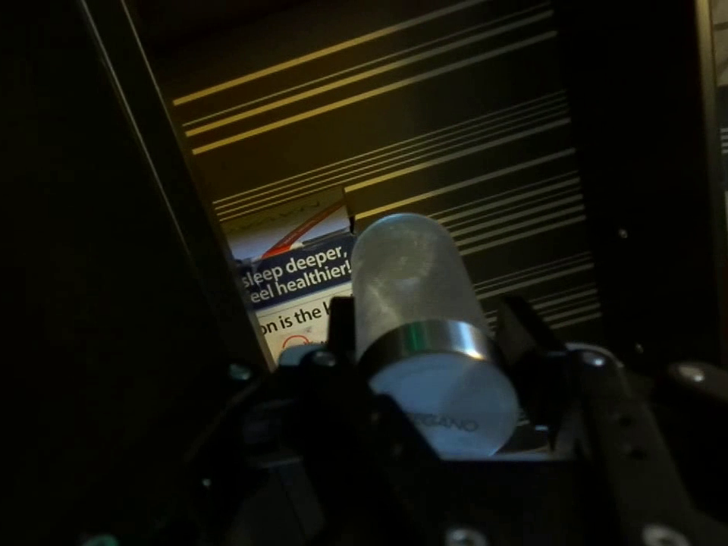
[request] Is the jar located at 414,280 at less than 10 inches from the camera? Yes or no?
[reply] yes
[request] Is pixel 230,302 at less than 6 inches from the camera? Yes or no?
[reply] no
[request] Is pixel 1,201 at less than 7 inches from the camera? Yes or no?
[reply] no
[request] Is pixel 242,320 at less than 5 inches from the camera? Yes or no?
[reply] no
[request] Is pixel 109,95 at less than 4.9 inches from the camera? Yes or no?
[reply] no
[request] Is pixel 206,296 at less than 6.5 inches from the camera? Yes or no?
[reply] no
